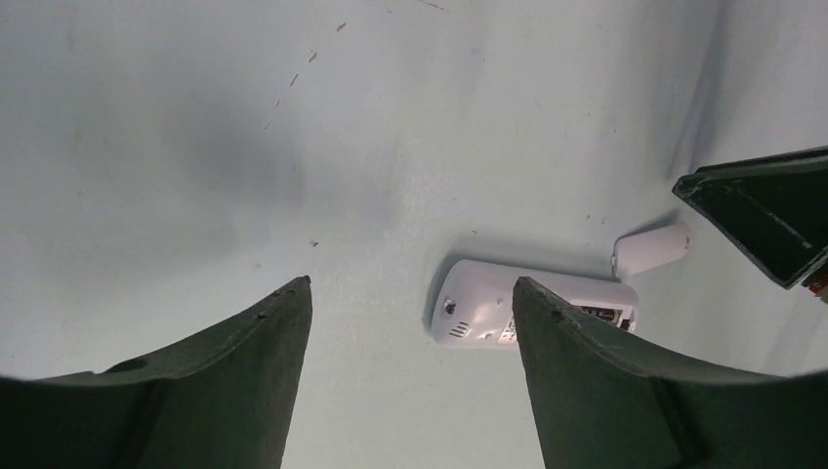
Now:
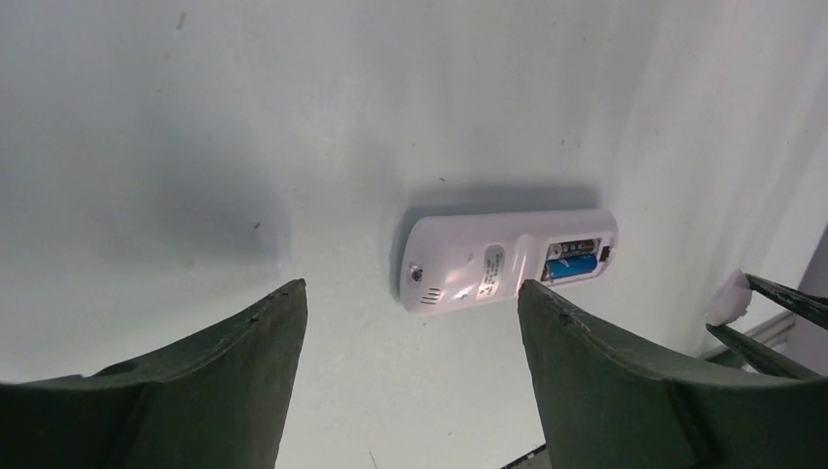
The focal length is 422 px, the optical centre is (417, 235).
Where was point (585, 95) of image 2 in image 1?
[615, 177]
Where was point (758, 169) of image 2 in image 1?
hidden
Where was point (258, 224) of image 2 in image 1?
[316, 243]
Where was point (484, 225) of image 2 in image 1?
[510, 277]
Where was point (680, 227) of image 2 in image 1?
[704, 317]
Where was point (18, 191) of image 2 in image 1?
[150, 183]
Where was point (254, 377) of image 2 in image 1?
on the gripper
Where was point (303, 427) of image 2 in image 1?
[316, 439]
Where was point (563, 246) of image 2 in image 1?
[585, 310]
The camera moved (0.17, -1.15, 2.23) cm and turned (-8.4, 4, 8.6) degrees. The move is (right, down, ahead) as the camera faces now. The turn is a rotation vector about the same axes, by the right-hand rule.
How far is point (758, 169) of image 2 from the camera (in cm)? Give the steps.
Same point in image 1: hidden, so can't triangulate
Depth ≈ 37.4 cm
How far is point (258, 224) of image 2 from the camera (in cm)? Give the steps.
Same point in image 1: (316, 243)
Lens distortion: small
With the camera's turn undone = (316, 243) rotated by (8.4, -4, -8.6) degrees = (281, 198)
Parallax in y = 198 - 224 = -26 px
Pixels from centre = 198 - 235 = -37 px
Depth = (focal length * move down - pixels from centre * move ahead) / parallax = (422 * (-1.15) - (-37) * 2.23) / (-26) = (-485.3 - (-82.51)) / (-26) = -402.79 / (-26) = 15.5 cm
